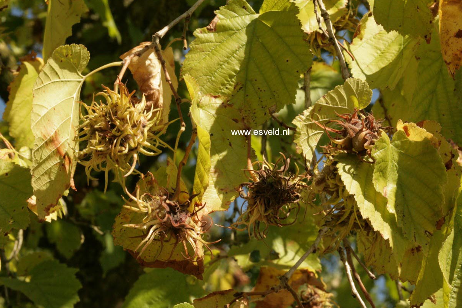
what is distance between the brown dried leaf at 153,77 and the brown flecked leaf at 156,247
1: 0.180 m 2: 0.091 m
2
what is distance between the spiky seed husk at 118,134 and the leaf stem at 103,67
1: 0.039 m 2: 0.027 m
1
In the real world, how wide is the brown flecked leaf at 156,247?
1: 0.221 m 2: 0.057 m 3: 0.433 m 4: 0.113 m
2
How wide does the hand have to open to take the spiky seed husk at 118,134?
1: 0.029 m 2: 0.050 m 3: 0.017 m
2
Give me the width of the leaf stem at 103,67, please.
0.002 m.
